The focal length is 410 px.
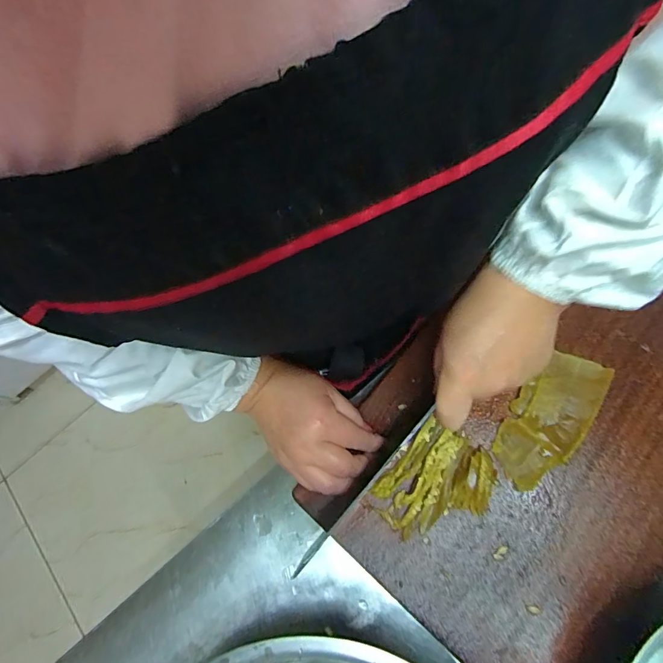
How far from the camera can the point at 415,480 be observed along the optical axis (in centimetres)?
37.5

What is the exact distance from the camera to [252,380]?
1.176ft

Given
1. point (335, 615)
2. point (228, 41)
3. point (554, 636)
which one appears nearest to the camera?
point (228, 41)

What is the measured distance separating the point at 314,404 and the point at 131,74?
0.927 feet

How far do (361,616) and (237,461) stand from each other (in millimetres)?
886

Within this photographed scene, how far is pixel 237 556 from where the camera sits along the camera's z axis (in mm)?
405

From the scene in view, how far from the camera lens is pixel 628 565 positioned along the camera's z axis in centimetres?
33.9

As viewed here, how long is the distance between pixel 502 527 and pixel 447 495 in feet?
0.17

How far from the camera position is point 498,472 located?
14.74 inches

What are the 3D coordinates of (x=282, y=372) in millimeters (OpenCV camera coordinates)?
(-44, 37, 370)

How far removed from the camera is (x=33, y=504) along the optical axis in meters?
1.21

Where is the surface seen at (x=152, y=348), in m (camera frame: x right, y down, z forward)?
(-0.130, 0.012, 0.297)

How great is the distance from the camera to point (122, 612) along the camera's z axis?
0.41 metres

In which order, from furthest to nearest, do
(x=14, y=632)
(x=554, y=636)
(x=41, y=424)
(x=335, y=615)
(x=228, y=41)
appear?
(x=41, y=424), (x=14, y=632), (x=335, y=615), (x=554, y=636), (x=228, y=41)

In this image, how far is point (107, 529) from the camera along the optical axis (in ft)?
3.87

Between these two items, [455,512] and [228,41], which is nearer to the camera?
[228,41]

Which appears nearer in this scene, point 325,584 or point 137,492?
point 325,584

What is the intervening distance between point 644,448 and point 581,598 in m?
0.14

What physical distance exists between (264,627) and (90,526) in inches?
41.75

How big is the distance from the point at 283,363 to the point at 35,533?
49.65 inches

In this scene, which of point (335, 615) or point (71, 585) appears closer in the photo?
point (335, 615)

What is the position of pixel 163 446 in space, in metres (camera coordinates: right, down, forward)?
(-0.507, 0.349, 1.239)

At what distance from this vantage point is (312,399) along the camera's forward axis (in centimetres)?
35.5
